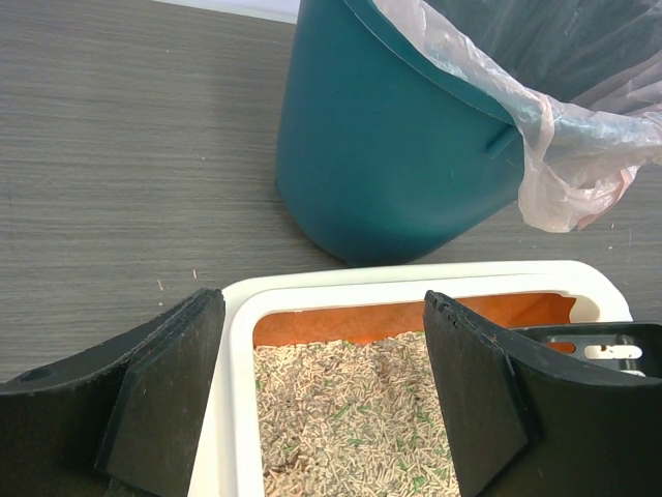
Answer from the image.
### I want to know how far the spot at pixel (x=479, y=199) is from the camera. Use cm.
26.3 cm

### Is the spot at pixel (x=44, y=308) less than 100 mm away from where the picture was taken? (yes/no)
No

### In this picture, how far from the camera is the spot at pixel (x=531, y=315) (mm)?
388 mm

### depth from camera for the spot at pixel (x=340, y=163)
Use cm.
27.7 cm

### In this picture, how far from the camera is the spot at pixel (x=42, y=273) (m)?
0.342 m

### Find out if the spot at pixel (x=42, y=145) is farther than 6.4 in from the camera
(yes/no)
Yes

